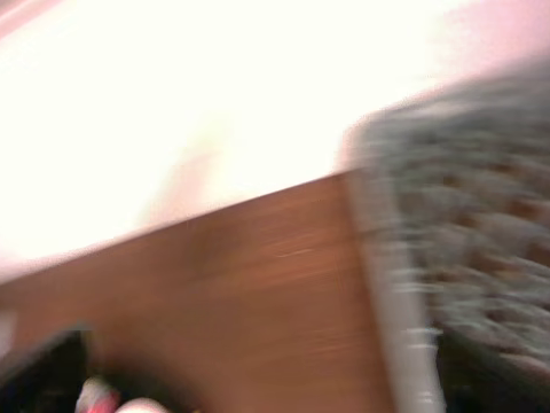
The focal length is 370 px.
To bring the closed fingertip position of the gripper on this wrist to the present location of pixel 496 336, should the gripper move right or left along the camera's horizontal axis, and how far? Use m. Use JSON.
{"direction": "right", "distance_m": 0.222}

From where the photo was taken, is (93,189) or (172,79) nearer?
(172,79)

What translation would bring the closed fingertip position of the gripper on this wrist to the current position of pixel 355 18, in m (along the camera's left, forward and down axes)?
(-0.082, 0.261, -0.213)

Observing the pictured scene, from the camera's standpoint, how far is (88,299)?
613 millimetres

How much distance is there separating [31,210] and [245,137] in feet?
1.132

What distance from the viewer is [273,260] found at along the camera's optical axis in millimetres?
520

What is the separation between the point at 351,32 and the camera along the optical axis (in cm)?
36.7

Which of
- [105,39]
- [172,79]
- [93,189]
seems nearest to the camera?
[105,39]

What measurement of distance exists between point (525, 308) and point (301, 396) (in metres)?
0.250

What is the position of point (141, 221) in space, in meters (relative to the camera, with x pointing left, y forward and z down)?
(0.220, 0.602, 0.025)

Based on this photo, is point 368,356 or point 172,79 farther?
point 368,356

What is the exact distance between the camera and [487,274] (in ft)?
1.316

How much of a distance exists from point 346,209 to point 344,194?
24mm

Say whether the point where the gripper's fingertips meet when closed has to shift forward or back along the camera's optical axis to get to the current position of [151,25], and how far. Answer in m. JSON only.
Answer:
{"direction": "forward", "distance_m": 0.233}

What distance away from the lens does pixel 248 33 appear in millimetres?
349

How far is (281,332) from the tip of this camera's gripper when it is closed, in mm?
395

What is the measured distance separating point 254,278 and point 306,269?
75mm

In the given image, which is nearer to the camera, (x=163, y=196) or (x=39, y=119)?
(x=39, y=119)

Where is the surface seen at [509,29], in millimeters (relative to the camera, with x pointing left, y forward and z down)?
(-243, 394, -184)

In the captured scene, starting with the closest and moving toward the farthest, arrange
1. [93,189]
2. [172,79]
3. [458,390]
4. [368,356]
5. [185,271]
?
[458,390] < [172,79] < [368,356] < [93,189] < [185,271]

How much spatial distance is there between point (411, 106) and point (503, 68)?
4.03 inches

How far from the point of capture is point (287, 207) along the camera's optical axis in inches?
21.74

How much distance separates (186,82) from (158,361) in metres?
0.378

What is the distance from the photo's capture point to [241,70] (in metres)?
0.384

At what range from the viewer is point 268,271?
0.516 meters

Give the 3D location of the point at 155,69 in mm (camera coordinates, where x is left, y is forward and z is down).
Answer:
(121, 366, -138)

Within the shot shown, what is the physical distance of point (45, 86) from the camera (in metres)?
0.363
